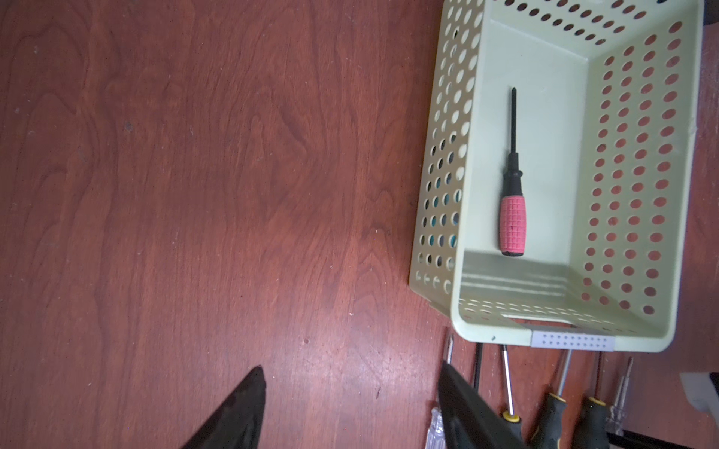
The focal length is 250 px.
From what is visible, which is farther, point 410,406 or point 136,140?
point 410,406

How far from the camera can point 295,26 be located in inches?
8.60

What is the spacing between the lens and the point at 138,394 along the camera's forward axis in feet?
0.625

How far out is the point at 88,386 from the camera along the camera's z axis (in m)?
0.184

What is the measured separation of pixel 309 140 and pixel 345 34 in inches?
3.87

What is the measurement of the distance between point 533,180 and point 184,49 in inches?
13.53

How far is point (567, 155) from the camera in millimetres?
279

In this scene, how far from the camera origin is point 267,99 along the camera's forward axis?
21.3 cm

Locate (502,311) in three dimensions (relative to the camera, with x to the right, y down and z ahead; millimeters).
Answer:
(121, 66, 208)

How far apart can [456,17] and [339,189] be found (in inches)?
6.53

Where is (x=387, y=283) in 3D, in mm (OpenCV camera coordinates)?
(29, 49, 235)

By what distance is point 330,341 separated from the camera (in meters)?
0.223

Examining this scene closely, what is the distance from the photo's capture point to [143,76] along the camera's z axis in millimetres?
193

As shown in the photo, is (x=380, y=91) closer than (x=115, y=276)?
No

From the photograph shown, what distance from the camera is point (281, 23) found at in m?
0.216

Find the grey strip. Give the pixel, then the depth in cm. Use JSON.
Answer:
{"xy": [572, 341], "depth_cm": 17.8}

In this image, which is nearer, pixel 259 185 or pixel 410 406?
pixel 259 185

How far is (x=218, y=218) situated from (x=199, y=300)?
62mm
